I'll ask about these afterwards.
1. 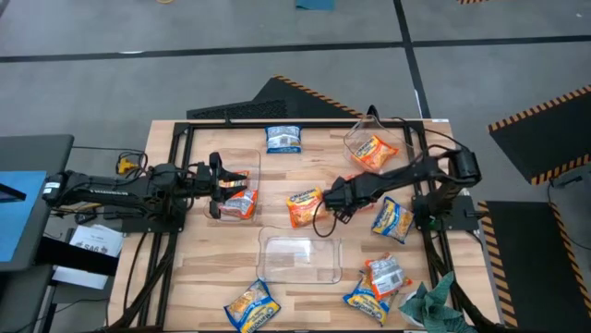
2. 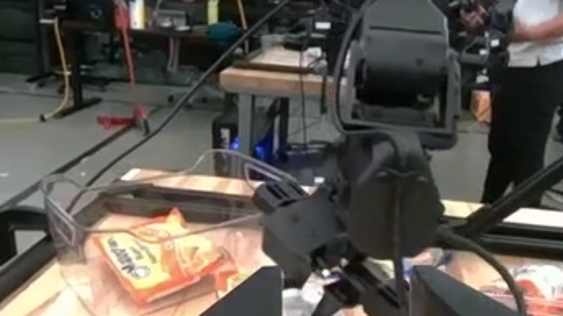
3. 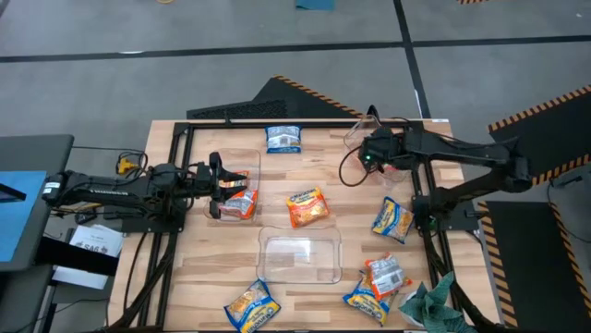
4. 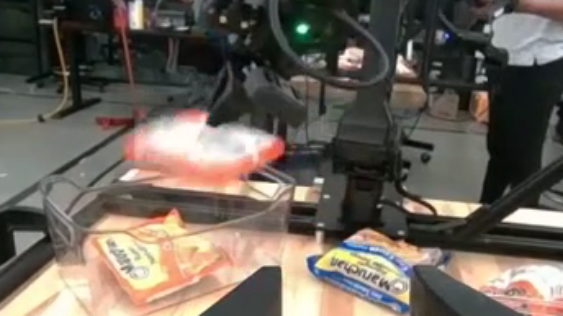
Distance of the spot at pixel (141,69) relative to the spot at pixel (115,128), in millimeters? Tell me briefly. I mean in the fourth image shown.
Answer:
roughly 819 mm
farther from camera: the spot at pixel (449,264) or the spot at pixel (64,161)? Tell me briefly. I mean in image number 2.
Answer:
The spot at pixel (64,161) is further.
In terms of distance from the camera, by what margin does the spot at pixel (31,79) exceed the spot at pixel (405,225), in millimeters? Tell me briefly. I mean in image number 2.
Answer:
4788 mm.
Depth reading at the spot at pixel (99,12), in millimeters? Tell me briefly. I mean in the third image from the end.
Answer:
Looks like 4213 mm.
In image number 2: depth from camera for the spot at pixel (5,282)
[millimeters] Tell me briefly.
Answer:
About 561 mm.
